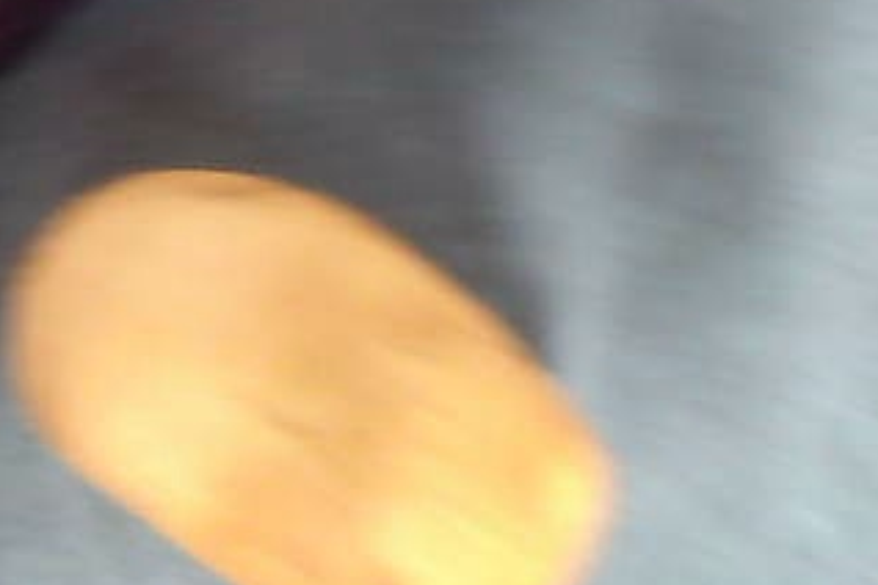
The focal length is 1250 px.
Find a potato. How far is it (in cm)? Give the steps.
Position in the image: (236, 351)
Endpoints: (201, 558), (422, 255)
Span in the image = sqrt((422 - 201)^2 + (558 - 255)^2) = 375 px
Real span ≈ 5.3 cm
Depth = focal length * real span / span in the image = 1250 * 5.3 / 375 = 17.7 cm
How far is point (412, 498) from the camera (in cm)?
17.2
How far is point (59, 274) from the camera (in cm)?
17.1
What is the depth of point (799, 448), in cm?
26.0
